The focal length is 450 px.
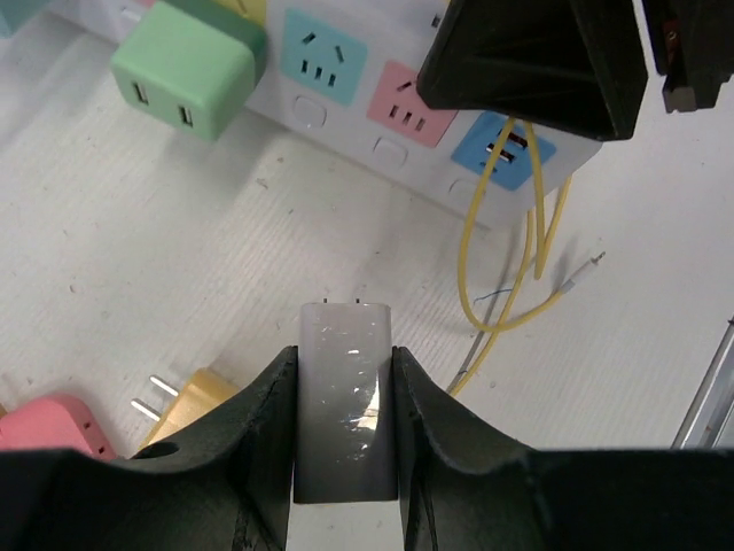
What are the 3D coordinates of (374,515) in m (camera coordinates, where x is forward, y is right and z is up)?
(0.217, 0.000, -0.116)

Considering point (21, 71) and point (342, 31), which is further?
point (21, 71)

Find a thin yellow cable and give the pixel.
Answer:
(523,265)

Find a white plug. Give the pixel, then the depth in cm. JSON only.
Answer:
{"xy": [346, 424], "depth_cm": 12.1}

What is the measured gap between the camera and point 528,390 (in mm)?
238

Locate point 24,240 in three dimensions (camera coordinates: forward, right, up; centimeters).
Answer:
(20.3, -16.1, 1.8)

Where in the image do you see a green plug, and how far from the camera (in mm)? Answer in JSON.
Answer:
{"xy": [184, 68], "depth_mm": 156}

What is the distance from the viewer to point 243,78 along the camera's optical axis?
0.17 m

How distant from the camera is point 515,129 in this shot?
16.6 cm

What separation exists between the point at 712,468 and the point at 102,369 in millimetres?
229

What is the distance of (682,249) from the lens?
0.26 m

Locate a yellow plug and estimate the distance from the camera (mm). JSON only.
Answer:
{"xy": [195, 400], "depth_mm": 186}

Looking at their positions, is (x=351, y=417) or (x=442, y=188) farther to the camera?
(x=442, y=188)

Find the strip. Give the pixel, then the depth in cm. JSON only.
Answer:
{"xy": [344, 109], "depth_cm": 19.6}

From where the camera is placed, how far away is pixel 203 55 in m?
0.16

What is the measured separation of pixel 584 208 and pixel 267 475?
23.0 cm

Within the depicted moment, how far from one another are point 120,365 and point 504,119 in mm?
197

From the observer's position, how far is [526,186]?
19.1cm

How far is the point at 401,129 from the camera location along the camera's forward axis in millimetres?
192

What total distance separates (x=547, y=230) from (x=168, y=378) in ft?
0.69

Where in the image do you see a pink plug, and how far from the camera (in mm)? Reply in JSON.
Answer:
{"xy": [46, 423], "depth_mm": 183}

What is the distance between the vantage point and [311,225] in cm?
22.6

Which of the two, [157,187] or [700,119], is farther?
[700,119]
